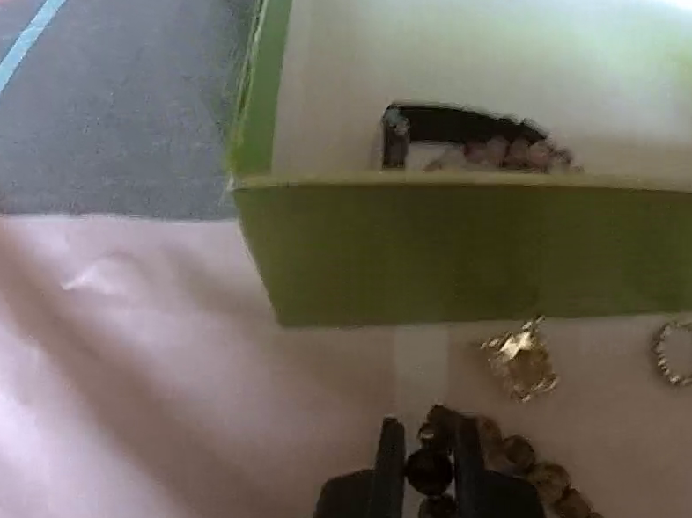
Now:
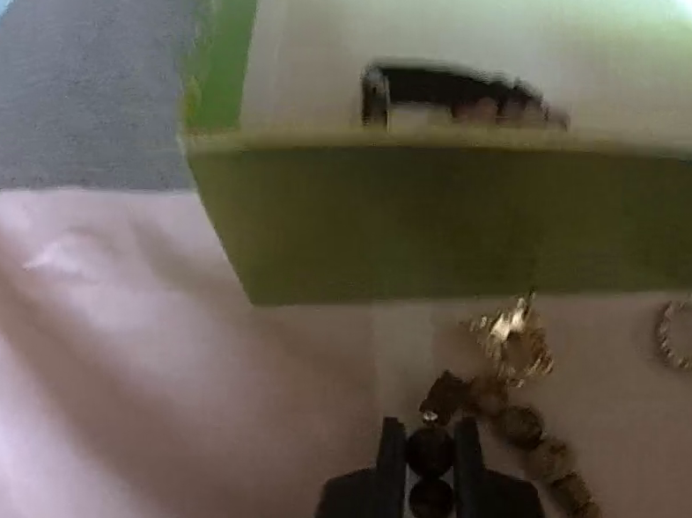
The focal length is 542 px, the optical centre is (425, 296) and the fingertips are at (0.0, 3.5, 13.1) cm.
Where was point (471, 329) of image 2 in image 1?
[482, 348]
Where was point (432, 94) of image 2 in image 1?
[447, 134]
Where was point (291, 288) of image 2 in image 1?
[319, 313]
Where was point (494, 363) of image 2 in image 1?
[502, 380]
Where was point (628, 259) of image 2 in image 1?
[628, 285]
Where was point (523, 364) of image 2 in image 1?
[530, 381]
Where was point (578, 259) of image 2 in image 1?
[579, 286]
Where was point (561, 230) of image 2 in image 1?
[561, 262]
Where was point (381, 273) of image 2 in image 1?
[401, 298]
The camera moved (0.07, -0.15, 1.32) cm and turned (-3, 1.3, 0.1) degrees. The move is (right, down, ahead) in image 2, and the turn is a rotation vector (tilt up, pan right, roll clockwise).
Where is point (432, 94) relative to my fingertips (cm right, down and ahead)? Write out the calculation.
Match in image 1: (447, 134)
Lens distortion: small
Corrected for the turn = (447, 134) rotated by (3, -1.3, -0.1) degrees = (435, 103)
Disparity in y = 103 - 94 = 9 px, too small to triangulate
Estimated depth ≈ 15.4 cm
Right of the camera ≈ 0.2 cm
Down from the camera ≈ -6.1 cm
From the fingertips = (right, down, depth) - fingertips = (0.2, -6.1, 15.4) - (0.0, 3.5, 13.1) = (0.2, -9.6, 2.3) cm
Would the fingertips close on that exact spot? no
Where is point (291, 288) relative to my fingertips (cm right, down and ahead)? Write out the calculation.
Match in image 1: (319, 313)
Lens distortion: small
Corrected for the turn = (319, 313) rotated by (3, -1.3, -0.1) degrees = (306, 285)
Disparity in x = 306 - 291 = 15 px
Pixels from centre = 306 - 425 = -119 px
Depth = (focal length * move right - pixels from centre * move ahead) / disparity = (542 * 0.07 - (-119) * 1.32) / 15 = (37.94 - (-157.08)) / 15 = 195.02 / 15 = 13.0 cm
Right of the camera = (x - centre x) * depth / focal length = (291 - 425) * 13.0 / 542 = -3.2 cm
Down from the camera = (y - centre y) * depth / focal length = (288 - 296) * 13.0 / 542 = -0.2 cm
From the fingertips = (right, down, depth) - fingertips = (-3.2, -0.2, 13.0) - (0.0, 3.5, 13.1) = (-3.2, -3.7, -0.1) cm
Would the fingertips close on that exact spot? no
